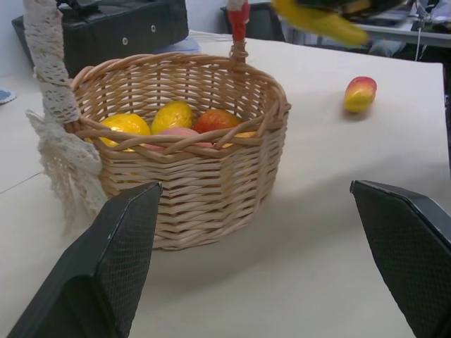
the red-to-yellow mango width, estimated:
4.4 centimetres.
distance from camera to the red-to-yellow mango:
42.3 centimetres.
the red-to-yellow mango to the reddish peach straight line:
25.0 centimetres.
